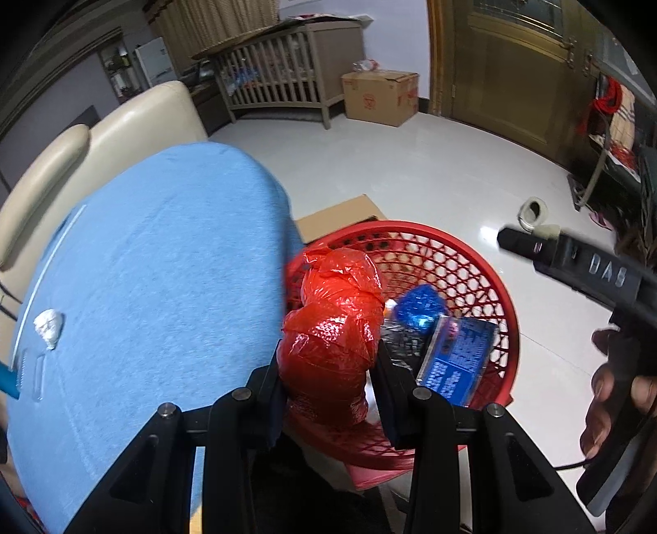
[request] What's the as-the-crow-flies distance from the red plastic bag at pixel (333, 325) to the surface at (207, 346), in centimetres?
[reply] 12.5 cm.
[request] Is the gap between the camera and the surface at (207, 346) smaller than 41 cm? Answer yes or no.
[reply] Yes.
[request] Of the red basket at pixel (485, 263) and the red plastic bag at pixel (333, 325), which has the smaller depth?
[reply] The red plastic bag.
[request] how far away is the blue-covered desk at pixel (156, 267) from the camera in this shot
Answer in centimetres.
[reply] 22.3 cm.
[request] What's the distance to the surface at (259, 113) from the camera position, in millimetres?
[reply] 2002 mm.
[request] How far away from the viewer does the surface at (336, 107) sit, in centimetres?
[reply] 170.9 cm.
